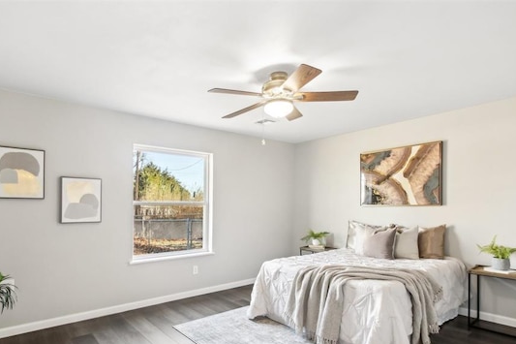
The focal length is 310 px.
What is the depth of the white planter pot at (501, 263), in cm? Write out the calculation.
Edge pixels: (491, 263), (510, 263)
Physical size: about 20.0 cm
Apparent size = 510 - 491 = 19 px
Depth = focal length * physical size / apparent size = 310 * 20.0 / 19 = 326.3 cm
